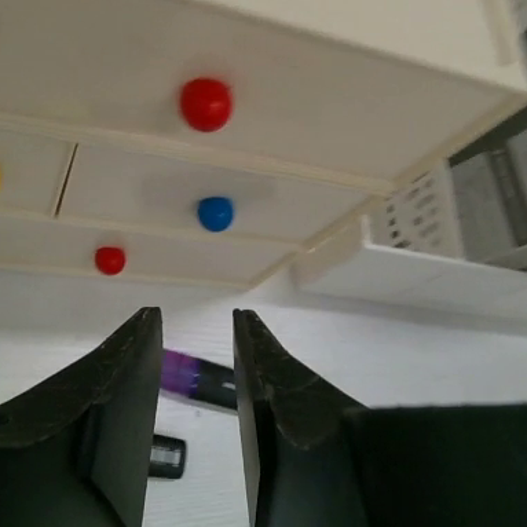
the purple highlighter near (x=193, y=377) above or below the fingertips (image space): below
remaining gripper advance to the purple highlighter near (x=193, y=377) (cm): 7.8
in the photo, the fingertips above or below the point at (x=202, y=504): above
